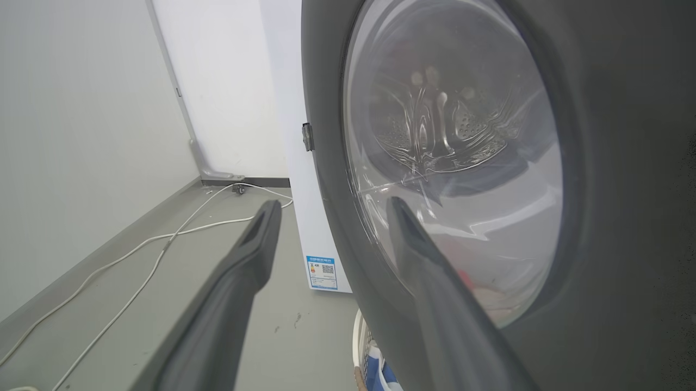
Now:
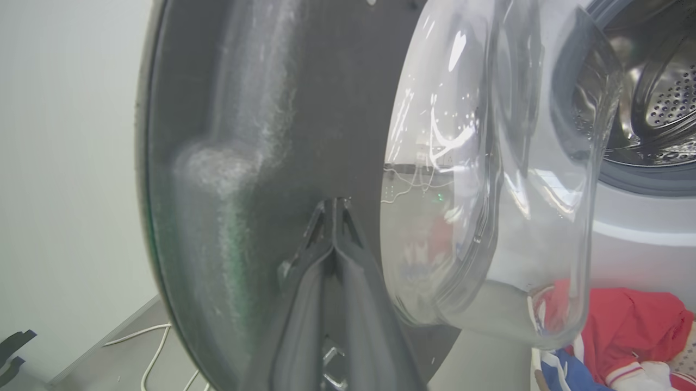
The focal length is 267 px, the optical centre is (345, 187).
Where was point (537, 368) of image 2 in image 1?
[354, 364]
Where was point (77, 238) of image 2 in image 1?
out of view
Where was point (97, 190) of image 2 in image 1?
out of view
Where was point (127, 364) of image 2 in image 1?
out of view
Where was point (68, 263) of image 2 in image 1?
out of view
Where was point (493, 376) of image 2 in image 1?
[338, 376]
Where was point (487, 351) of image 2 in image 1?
[335, 352]
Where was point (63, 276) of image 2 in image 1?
out of view
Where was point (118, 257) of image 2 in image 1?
out of view
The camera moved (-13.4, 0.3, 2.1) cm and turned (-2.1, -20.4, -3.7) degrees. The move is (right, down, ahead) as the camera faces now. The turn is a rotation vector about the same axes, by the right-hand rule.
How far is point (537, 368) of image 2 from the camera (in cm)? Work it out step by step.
In image 1: (354, 364)
Lens distortion: too large to triangulate
Depth by eye ≈ 35.8 cm
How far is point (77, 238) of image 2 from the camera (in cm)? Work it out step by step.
In image 1: out of view, so can't triangulate
Depth by eye ≈ 60.3 cm
